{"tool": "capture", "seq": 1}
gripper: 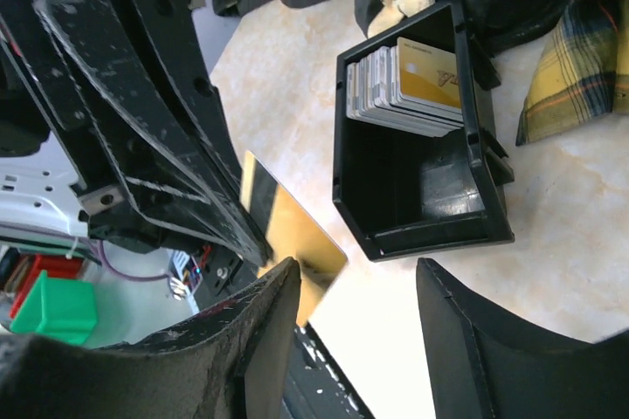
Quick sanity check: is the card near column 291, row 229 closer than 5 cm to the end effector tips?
Yep.
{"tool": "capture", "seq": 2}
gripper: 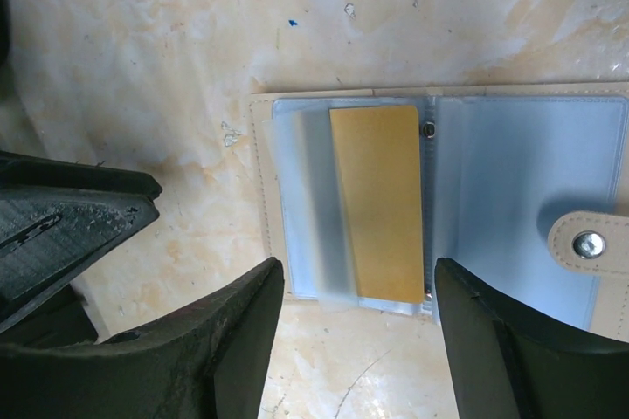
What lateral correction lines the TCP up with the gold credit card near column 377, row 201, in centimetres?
Right: 0.7 cm.
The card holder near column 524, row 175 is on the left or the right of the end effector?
Right.
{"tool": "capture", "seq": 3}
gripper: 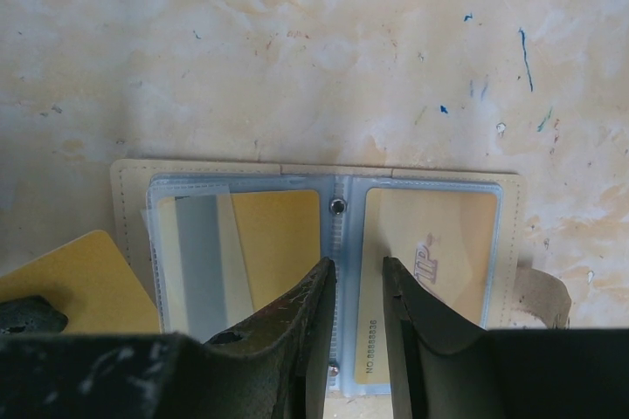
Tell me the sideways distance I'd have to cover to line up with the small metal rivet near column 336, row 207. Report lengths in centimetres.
Left: 0.9 cm.
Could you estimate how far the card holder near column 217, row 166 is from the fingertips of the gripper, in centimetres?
6.6 cm.
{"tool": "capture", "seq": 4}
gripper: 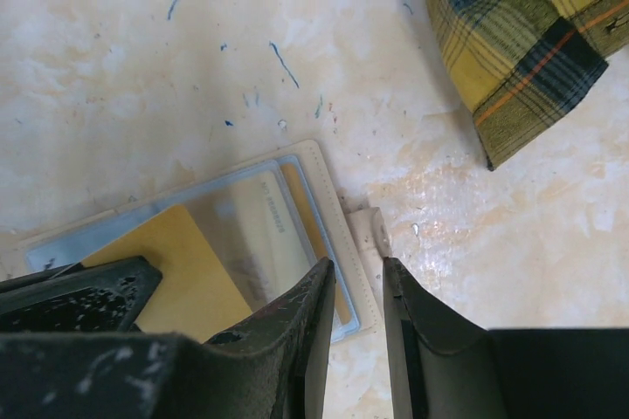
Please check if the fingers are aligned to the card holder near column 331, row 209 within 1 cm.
Nope.
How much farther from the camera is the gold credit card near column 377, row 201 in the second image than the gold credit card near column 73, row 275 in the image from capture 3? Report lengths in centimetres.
5.1 cm.
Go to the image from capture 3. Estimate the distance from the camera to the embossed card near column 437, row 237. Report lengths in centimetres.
15.9 cm.
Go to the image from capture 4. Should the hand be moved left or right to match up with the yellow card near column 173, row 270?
Left.
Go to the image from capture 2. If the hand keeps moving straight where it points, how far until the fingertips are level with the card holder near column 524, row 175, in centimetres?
2.2 cm.
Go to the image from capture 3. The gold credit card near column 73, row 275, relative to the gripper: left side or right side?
Left.
